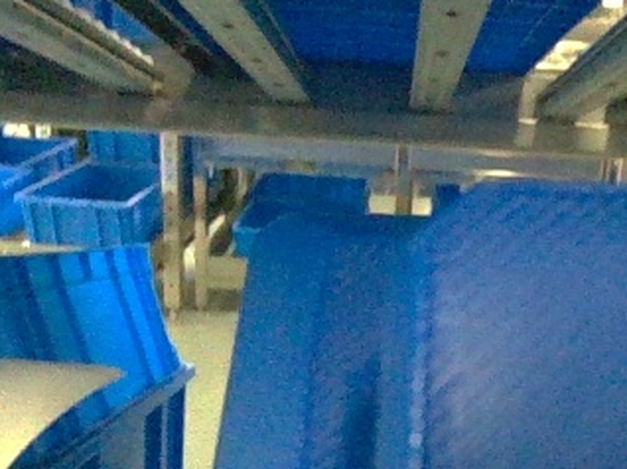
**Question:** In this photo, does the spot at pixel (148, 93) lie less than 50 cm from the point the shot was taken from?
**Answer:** No

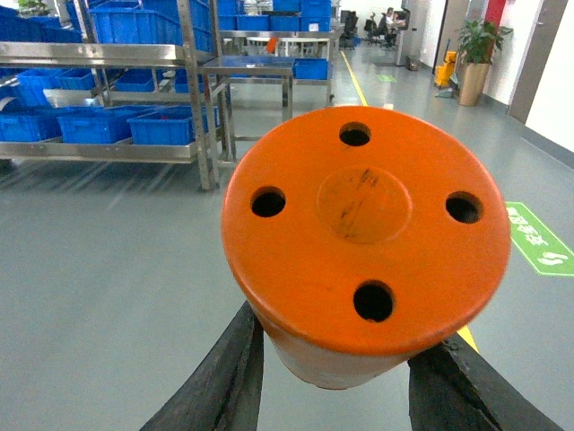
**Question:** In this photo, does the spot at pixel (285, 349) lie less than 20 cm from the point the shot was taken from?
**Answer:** Yes

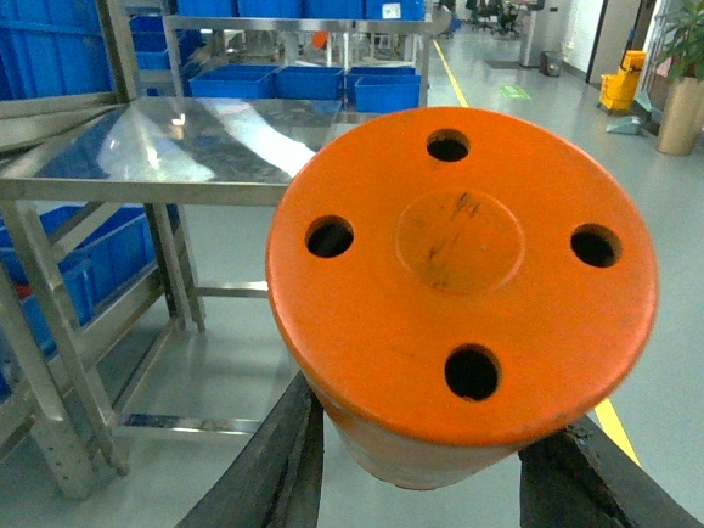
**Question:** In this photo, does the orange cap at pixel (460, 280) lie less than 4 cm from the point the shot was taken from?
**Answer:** No

